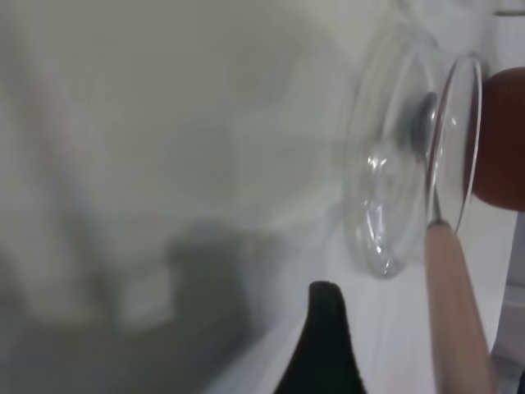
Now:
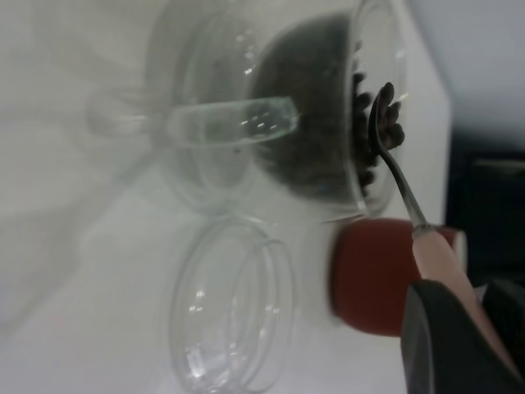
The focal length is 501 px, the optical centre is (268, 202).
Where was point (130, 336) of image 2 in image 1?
[301, 168]
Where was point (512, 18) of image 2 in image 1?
out of view
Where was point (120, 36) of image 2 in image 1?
out of view
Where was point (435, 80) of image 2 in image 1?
out of view
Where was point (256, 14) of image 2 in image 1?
out of view
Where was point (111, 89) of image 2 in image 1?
out of view
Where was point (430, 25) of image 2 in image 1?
out of view
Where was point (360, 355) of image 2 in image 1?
[471, 238]
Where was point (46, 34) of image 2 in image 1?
out of view
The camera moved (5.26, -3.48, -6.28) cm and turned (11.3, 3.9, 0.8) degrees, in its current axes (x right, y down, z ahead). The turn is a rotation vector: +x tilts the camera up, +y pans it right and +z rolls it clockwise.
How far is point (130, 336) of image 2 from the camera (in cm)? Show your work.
Match in image 1: (301, 168)
Lens distortion: small
Without the rotation = (301, 168) rotated by (-11.3, -3.9, -0.8) degrees = (267, 267)
Disparity in x = 267 − 130 = 137 px
Pixels from centre = 267 − 268 = -1 px
Depth = (focal length × move right − pixels from centre × move ahead) ÷ disparity = (501 × 5.26 − (-1) × (-6.28)) ÷ 137 = (2635.26 − 6.28) ÷ 137 = 2628.98 ÷ 137 = 19.2 cm
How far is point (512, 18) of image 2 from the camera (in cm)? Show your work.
Match in image 1: out of view, so can't triangulate
Depth ≈ 67.6 cm
